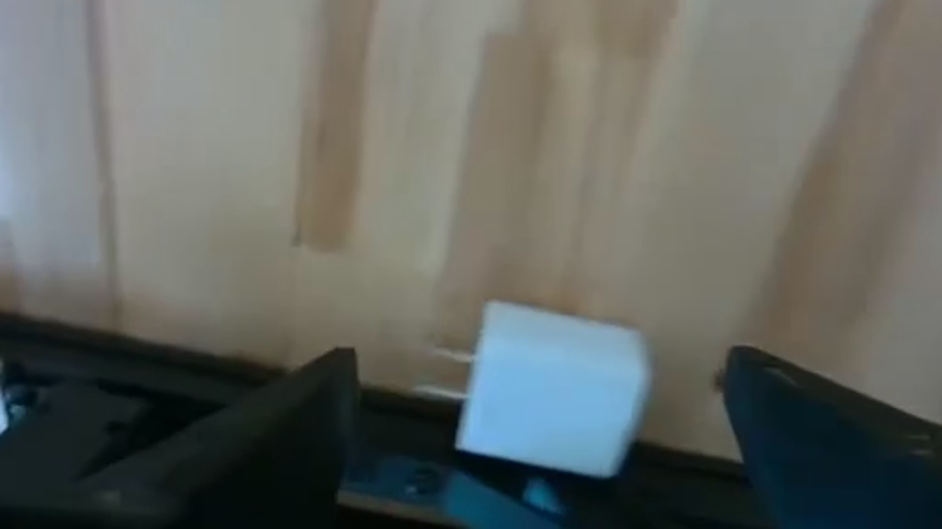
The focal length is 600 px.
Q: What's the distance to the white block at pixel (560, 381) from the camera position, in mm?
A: 153mm
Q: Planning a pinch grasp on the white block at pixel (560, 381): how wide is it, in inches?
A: 2in
